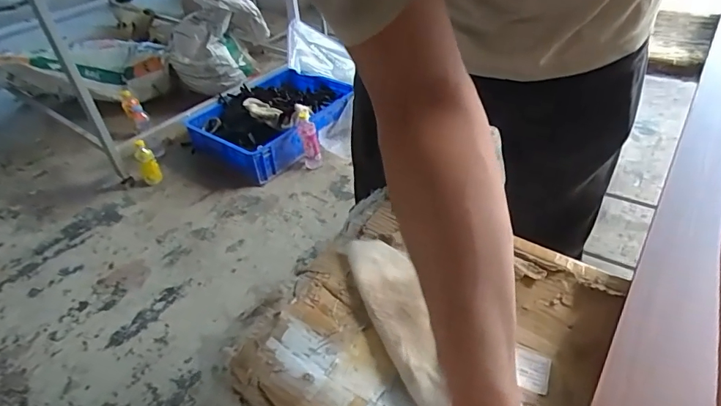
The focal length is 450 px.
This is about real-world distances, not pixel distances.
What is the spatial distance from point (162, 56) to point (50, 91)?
53.5 cm

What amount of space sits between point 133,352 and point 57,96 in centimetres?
149.5

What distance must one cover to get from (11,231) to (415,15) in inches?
64.34

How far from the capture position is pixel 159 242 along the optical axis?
139.4 centimetres

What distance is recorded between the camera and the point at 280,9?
2457mm

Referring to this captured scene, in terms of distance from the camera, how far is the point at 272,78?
1.913 metres

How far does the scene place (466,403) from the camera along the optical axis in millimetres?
269

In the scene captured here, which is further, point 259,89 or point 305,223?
point 259,89

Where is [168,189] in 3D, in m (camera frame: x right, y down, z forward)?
(-0.685, -0.048, 1.603)

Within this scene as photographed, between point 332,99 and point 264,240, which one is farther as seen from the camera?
point 332,99

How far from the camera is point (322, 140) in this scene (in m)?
1.746

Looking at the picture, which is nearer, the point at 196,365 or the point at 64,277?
the point at 196,365

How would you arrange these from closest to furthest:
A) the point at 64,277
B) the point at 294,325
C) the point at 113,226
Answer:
1. the point at 294,325
2. the point at 64,277
3. the point at 113,226

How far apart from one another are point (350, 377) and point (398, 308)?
0.271 feet

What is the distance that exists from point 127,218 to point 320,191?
640 millimetres

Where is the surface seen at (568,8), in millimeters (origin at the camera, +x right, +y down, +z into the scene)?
(211, -197, 455)

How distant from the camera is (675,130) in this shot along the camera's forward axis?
1.436 m

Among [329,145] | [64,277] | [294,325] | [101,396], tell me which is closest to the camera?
[294,325]

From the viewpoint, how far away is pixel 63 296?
1.254 m

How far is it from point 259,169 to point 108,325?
65.3 cm

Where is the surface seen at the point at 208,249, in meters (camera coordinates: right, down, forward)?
(-0.462, 0.141, 1.369)

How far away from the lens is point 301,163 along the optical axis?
1.673m

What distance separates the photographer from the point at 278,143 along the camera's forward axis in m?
1.589
